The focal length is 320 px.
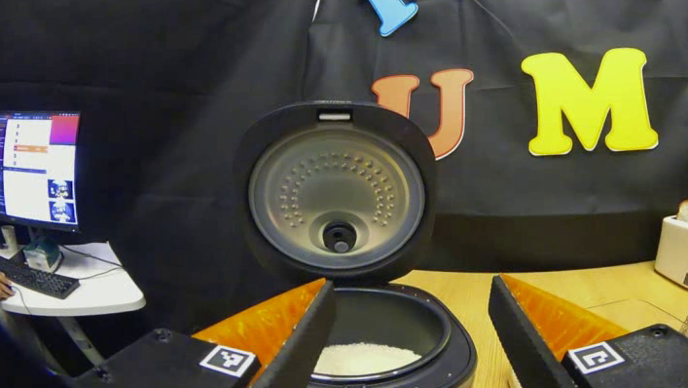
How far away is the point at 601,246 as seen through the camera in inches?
21.47

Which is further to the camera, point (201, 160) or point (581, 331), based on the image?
point (201, 160)

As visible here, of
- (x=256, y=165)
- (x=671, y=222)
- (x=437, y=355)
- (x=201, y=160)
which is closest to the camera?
(x=437, y=355)

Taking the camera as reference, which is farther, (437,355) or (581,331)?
(437,355)

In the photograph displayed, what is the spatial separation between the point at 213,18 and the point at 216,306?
1.044 m

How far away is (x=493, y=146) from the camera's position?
673mm

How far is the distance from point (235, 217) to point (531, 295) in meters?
0.950

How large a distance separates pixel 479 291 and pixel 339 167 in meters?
0.512

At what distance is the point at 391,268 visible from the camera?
1.145 feet

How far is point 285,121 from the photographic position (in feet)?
0.886

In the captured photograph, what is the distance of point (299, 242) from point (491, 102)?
610 mm

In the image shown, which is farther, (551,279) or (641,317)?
(551,279)

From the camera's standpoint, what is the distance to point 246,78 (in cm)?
92.4

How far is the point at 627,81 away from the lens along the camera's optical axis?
42.4 centimetres

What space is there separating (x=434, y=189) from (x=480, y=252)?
52.4 cm

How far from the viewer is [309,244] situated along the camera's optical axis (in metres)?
0.344

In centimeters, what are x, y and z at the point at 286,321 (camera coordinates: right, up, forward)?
(-2.6, -5.8, 11.4)

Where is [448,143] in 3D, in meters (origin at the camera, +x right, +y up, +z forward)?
(0.266, 0.145, 0.749)

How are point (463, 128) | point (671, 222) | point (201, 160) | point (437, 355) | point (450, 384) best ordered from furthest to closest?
point (201, 160) > point (463, 128) > point (671, 222) > point (437, 355) > point (450, 384)

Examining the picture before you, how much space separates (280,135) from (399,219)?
0.159m

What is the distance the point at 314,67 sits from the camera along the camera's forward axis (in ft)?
3.390

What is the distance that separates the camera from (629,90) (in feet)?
1.399

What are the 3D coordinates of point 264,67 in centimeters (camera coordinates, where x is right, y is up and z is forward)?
(-29.5, 46.9, 95.5)
